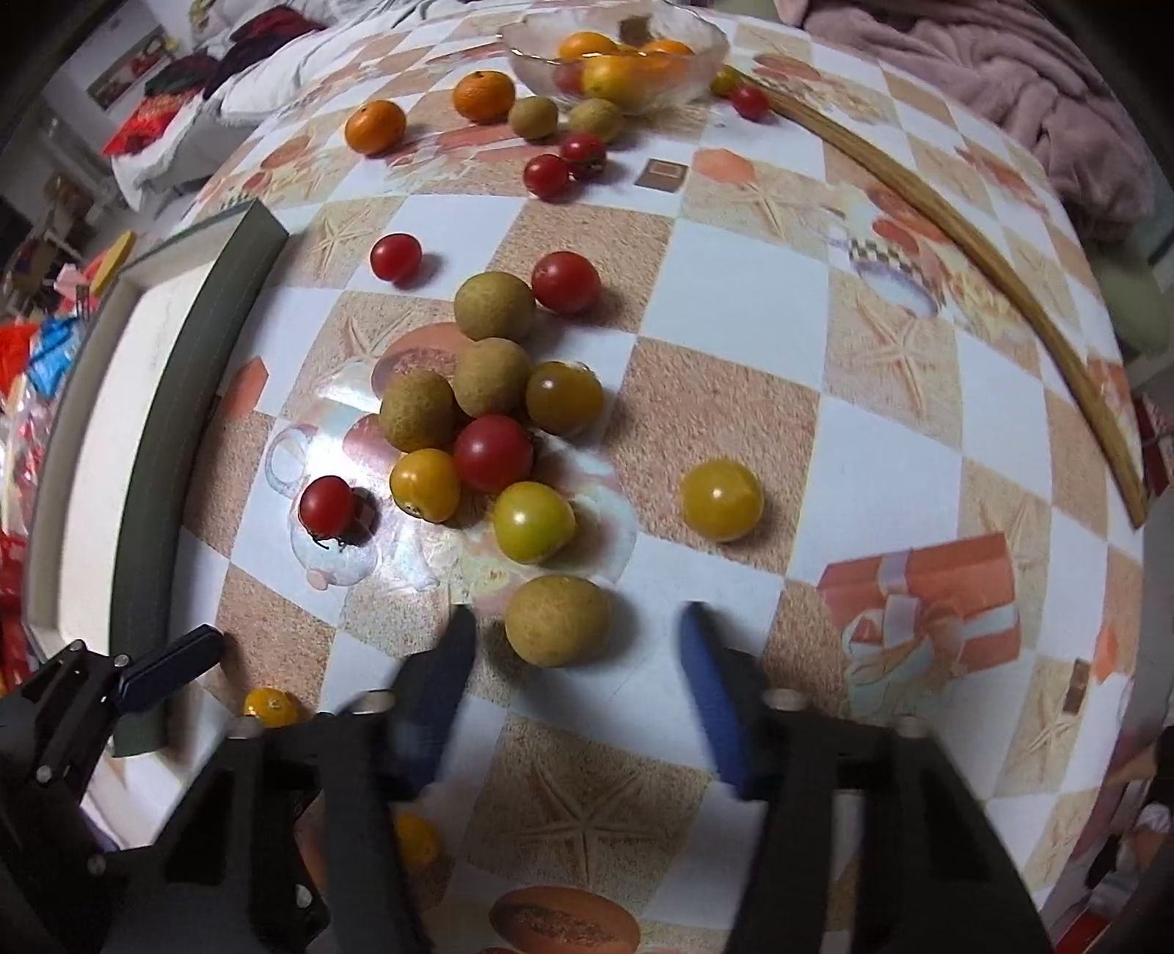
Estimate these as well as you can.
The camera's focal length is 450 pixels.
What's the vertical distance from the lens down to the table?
13.1 centimetres
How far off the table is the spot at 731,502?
1.8 centimetres
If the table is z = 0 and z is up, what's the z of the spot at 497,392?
1.8 centimetres
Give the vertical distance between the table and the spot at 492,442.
1.9 centimetres
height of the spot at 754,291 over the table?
0.0 centimetres
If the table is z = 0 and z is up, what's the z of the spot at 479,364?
2.1 centimetres
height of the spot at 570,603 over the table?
2.0 centimetres
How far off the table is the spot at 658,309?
0.0 centimetres
